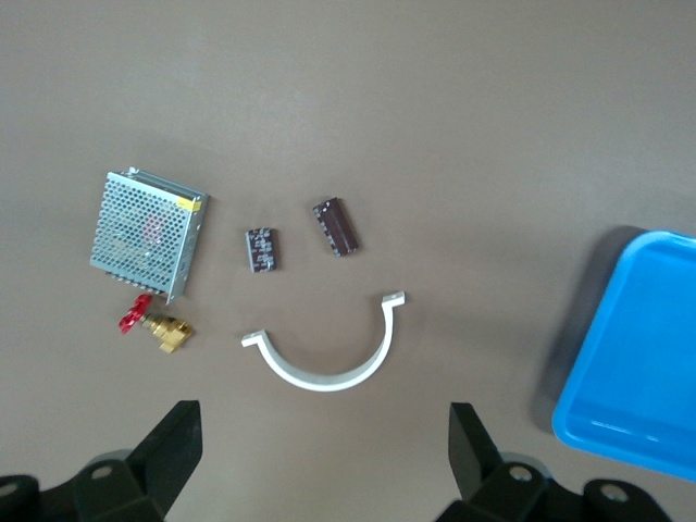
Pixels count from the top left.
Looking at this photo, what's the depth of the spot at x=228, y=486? 57.1 cm
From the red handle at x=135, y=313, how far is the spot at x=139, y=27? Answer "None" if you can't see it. 31.4 cm
